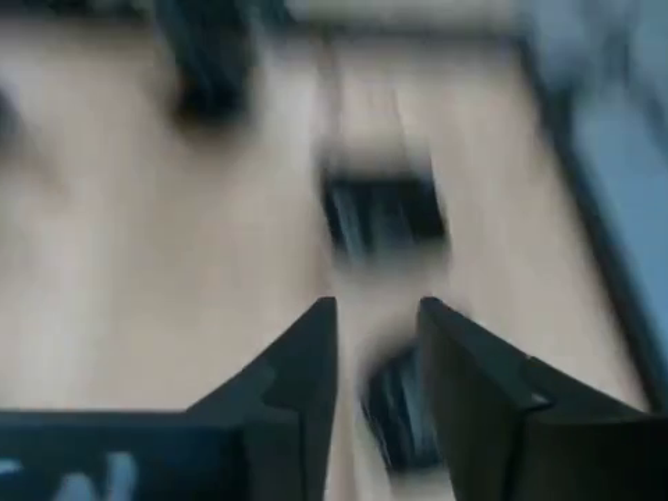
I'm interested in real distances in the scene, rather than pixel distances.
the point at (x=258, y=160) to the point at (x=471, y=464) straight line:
38.1 cm
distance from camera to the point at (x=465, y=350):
7.9 cm
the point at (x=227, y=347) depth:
33.6 cm
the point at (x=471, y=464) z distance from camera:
7.7 cm
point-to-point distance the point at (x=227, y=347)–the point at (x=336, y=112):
26.5 cm
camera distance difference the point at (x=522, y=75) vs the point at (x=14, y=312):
21.6 cm
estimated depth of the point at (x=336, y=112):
47.2 cm
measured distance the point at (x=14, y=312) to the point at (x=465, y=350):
35.3 cm
